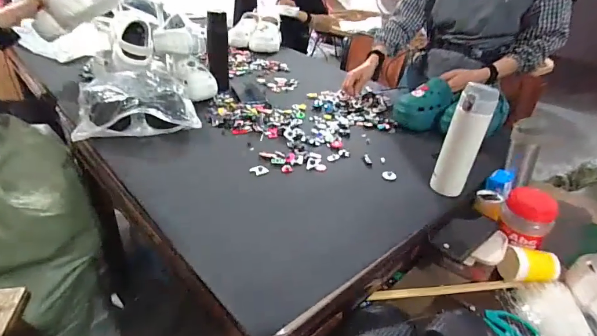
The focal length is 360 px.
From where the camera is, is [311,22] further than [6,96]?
Yes

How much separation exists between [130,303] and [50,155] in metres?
0.659

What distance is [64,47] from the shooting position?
1.458 meters

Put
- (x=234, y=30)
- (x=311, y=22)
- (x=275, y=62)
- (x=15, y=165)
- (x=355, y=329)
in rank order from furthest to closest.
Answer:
(x=311, y=22) > (x=234, y=30) > (x=275, y=62) > (x=15, y=165) > (x=355, y=329)

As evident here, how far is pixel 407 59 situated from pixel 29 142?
46.23 inches

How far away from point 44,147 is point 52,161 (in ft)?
0.144

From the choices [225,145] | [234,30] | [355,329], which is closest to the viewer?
[355,329]

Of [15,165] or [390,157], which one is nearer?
[390,157]

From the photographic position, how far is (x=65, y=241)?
0.966m

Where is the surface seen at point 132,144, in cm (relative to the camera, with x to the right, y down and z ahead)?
(-40.3, -5.7, 88.0)

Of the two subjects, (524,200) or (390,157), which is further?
(390,157)

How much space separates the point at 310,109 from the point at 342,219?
43.5 cm

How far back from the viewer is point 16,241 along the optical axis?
91.1cm

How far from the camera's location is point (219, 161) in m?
0.780

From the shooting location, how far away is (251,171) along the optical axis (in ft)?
2.532

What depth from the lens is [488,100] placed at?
643 mm

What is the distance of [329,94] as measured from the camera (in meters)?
1.160

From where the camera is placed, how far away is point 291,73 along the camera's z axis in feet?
4.415

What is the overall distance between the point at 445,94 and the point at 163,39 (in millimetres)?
802

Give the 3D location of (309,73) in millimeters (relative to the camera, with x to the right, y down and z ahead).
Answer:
(43, -363, 1391)

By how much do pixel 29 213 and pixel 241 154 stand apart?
22.01 inches

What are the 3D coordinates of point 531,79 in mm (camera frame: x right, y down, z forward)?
(972, -369, 1516)

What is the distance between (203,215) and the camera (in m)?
0.764
